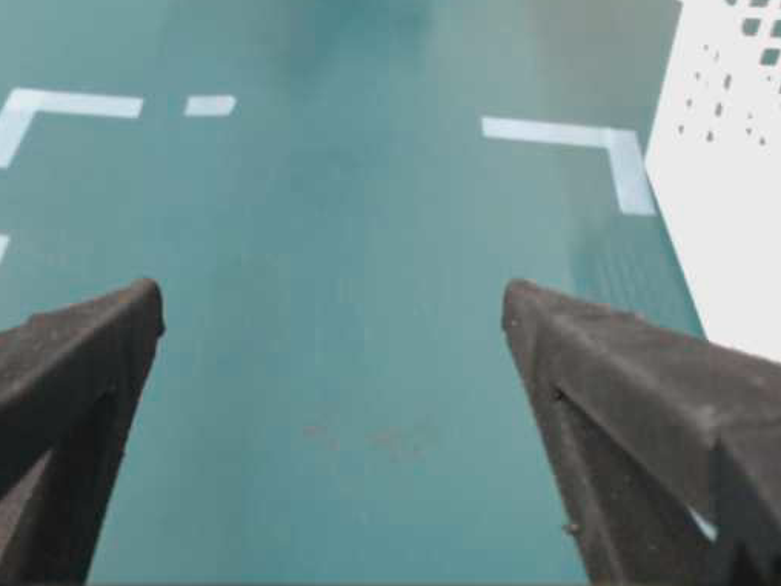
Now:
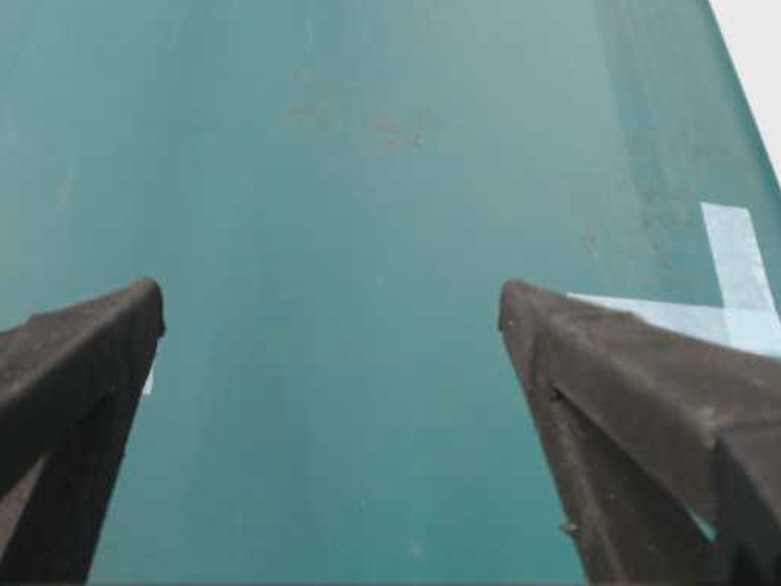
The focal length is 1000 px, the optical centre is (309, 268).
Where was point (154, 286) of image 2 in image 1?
on the gripper
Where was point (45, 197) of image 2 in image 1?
hidden
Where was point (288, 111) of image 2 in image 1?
[301, 433]
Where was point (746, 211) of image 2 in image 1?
hidden
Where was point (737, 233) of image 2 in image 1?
hidden
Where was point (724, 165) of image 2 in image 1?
hidden
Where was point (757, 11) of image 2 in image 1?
[730, 282]
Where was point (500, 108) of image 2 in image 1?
[495, 410]
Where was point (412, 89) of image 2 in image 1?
[413, 398]
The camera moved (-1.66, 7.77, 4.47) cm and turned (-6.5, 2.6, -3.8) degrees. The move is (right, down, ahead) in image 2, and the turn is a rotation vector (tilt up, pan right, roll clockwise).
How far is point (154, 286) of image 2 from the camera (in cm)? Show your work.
In image 1: it moves with the camera, so can't triangulate
Depth ≈ 15.2 cm
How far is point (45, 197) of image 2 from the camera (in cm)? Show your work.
In image 1: hidden, so can't triangulate
Depth ≈ 32.5 cm
